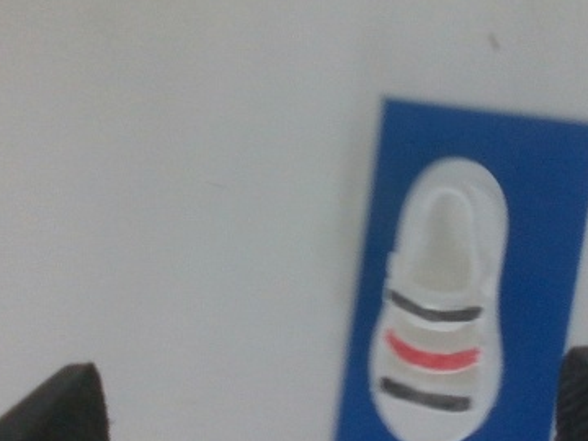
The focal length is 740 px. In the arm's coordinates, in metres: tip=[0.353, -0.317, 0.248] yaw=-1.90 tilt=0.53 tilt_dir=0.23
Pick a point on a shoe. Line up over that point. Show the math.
Shoe: pixel (440, 309)
Spot straight below the gripper: (478, 317)
Error right in the picture ≈ -0.014 m
Error up in the picture ≈ 0.005 m
Picture right, in the arm's axes = (cos(yaw), sin(yaw)) = (cos(-1.90), sin(-1.90)) = (-0.323, -0.946)
Picture up, in the arm's axes = (-sin(yaw), cos(yaw)) = (0.946, -0.323)
Move = error right · picture right + error up · picture up = -0.014 · (-0.323, -0.946) + 0.005 · (0.946, -0.323) = (0.009, 0.012) m
Goal = tip + move = (0.353, -0.317) + (0.009, 0.012) = (0.362, -0.305) m
Distance to move = √(0.009² + 0.012²) = 0.015 m
Lined up before moving (within 0.02 m)? 0.015 < 0.02, so yes
